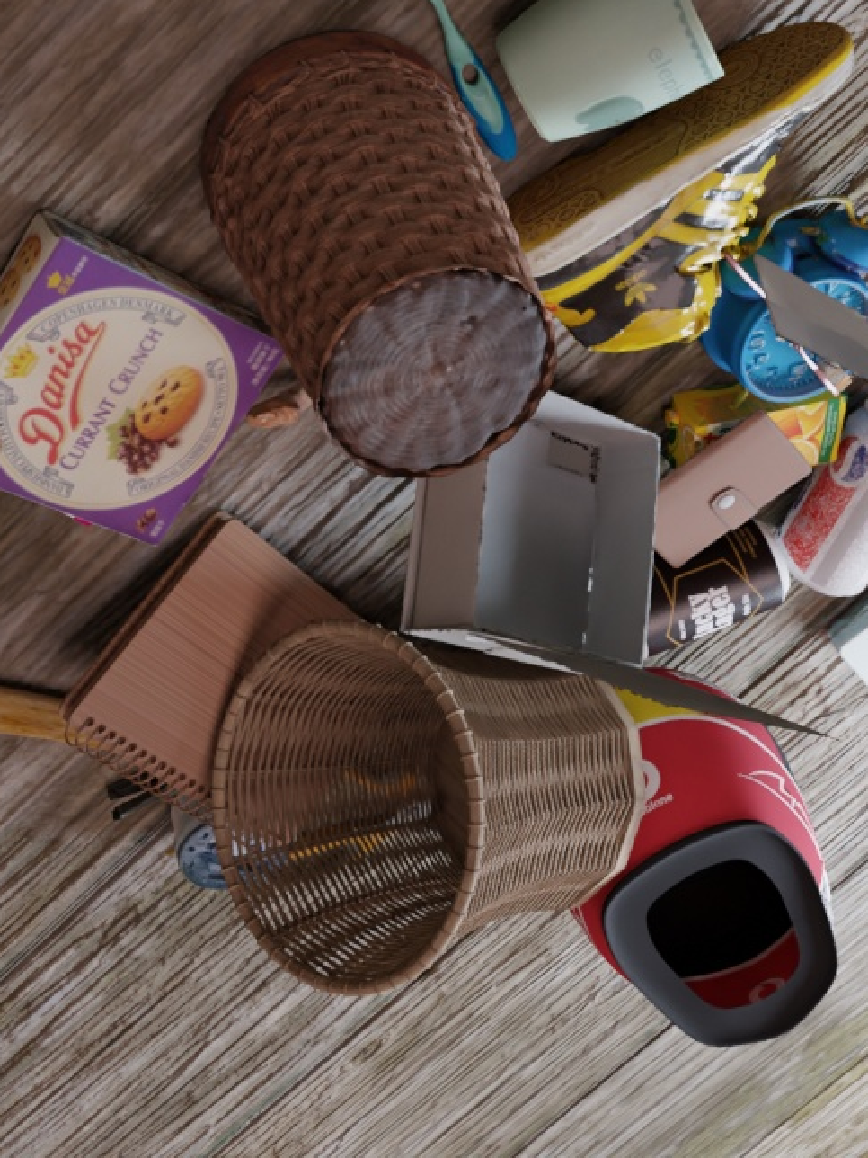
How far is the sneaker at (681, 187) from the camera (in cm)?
97.7
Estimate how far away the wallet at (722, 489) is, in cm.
113.0
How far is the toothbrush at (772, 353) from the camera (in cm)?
101.5
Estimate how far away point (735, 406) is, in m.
1.13
